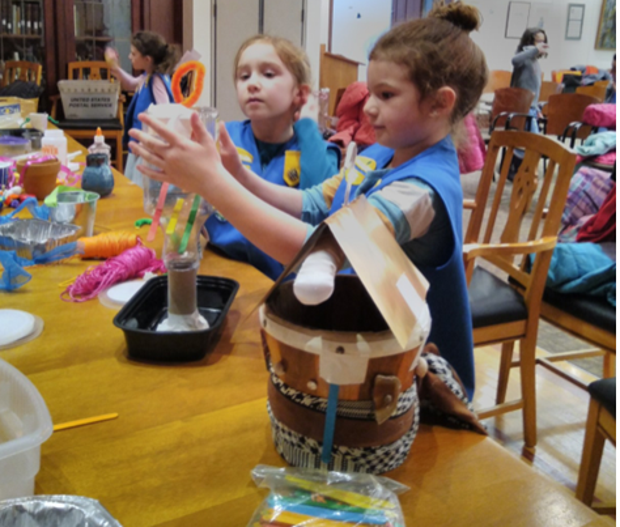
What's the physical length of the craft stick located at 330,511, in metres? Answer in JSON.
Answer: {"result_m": 0.117}
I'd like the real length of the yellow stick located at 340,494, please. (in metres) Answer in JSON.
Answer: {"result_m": 0.111}
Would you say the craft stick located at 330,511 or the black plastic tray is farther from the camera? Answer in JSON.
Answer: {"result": "black plastic tray"}
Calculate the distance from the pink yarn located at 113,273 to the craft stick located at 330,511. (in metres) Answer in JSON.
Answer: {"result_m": 0.648}
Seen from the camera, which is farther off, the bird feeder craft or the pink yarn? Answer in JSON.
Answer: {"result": "pink yarn"}
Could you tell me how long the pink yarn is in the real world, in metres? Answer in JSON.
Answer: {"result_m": 0.160}
